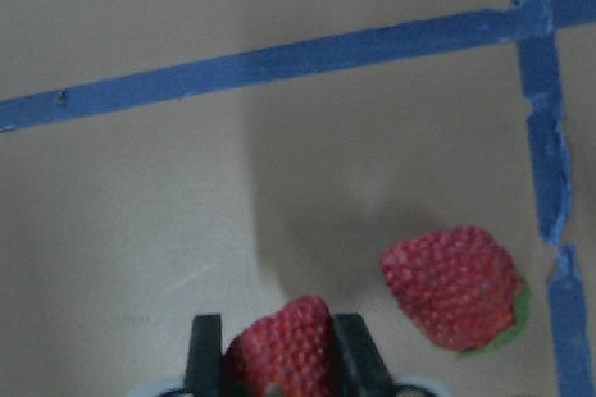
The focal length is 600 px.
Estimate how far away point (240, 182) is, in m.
0.18
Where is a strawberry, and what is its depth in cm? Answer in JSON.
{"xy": [454, 282], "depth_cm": 14.4}
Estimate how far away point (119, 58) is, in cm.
18.2
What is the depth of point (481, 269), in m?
0.14
